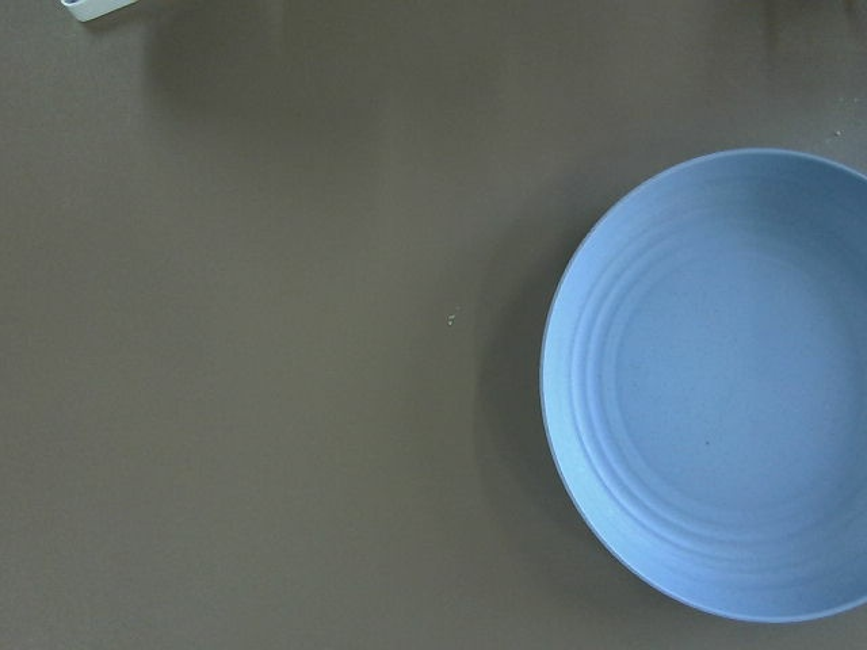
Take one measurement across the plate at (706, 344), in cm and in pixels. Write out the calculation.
True size: about 21.5 cm
Opposite edges: (703, 157), (703, 610)
Size in pixels = 610 - 157 = 453 px
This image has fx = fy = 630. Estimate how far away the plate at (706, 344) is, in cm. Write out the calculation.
Distance = focal length * true size / size in pixels = 630 * 21.5 / 453 = 29.9 cm
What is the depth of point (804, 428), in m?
0.324
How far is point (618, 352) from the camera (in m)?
0.320
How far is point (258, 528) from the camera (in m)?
0.306
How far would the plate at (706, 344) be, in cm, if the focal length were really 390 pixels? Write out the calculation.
Distance = focal length * true size / size in pixels = 390 * 21.5 / 453 = 18.5 cm
